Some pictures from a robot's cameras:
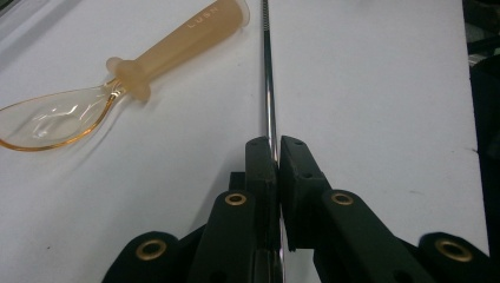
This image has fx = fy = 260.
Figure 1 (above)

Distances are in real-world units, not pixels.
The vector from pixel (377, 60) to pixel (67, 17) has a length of 0.183 m.
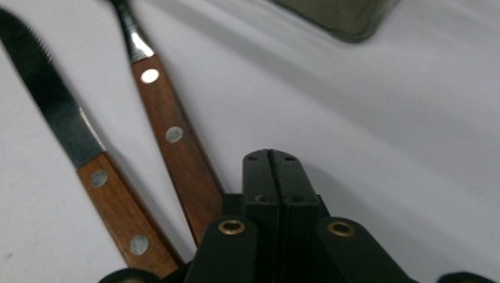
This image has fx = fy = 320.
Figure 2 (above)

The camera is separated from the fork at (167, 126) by 0.120 m.
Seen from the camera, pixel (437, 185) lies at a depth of 0.112 m.
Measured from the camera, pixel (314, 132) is 0.120 m away.
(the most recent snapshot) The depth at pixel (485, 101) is 0.119 m.
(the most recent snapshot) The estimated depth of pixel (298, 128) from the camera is 0.121 m.
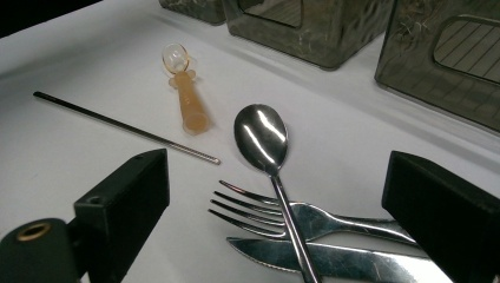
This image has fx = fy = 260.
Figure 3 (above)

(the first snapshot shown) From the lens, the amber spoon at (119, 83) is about 0.118 m away.
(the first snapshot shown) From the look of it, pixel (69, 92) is 0.124 m from the camera.
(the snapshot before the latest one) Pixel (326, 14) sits 0.130 m from the camera.
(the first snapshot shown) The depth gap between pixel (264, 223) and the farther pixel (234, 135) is 0.042 m.
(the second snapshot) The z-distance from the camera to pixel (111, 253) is 0.101 m.
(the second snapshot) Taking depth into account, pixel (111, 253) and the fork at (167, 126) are 0.048 m apart.
